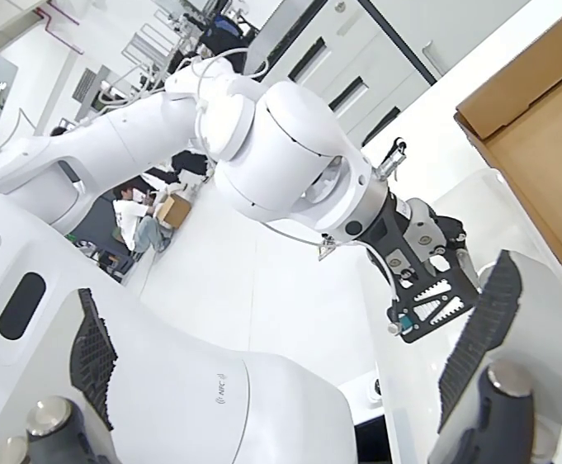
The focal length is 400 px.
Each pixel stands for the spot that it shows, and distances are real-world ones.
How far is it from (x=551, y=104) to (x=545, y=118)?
0.024 metres

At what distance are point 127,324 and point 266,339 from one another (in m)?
1.774

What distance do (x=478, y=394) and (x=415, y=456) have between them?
0.336 metres

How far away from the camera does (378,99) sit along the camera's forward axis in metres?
1.027

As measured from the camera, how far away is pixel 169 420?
408 mm

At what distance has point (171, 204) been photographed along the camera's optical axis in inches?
168.36

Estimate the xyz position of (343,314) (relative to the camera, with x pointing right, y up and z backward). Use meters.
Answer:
(0.251, -0.365, -1.698)

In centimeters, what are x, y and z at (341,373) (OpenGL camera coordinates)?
(21.8, -56.0, -151.3)

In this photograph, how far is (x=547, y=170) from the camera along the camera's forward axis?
474 mm

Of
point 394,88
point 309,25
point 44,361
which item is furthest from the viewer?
point 394,88

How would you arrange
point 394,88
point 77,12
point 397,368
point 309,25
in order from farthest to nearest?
point 77,12 → point 394,88 → point 309,25 → point 397,368

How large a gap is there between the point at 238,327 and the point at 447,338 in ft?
6.938

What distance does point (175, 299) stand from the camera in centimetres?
360.0

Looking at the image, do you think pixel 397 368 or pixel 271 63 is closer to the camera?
pixel 397 368

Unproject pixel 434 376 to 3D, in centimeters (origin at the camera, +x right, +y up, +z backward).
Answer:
(18.0, -17.5, -45.4)

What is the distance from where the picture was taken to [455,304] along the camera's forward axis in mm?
298

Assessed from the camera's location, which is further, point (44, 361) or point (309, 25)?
point (309, 25)

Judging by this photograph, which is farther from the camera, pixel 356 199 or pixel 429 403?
pixel 429 403

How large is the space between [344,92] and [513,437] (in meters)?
1.032

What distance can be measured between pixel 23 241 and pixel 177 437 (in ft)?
0.803

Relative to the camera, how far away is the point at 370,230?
1.136ft

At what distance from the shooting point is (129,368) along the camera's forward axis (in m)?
0.403

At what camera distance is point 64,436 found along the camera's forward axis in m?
0.070
